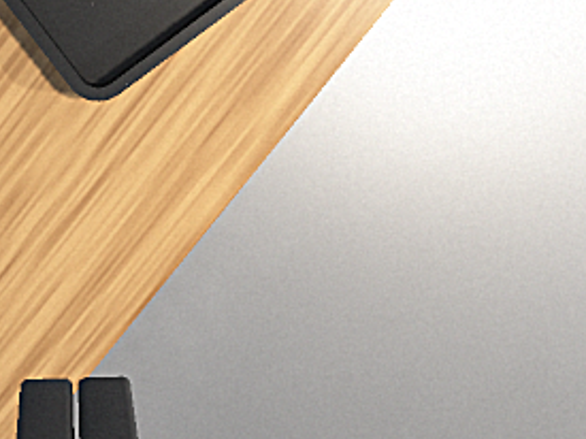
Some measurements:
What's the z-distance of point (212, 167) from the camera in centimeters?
45.4cm
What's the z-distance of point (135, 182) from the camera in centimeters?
45.0cm
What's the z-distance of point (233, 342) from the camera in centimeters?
47.7cm
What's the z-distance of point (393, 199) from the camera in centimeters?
47.2cm
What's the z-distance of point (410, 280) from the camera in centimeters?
48.3cm
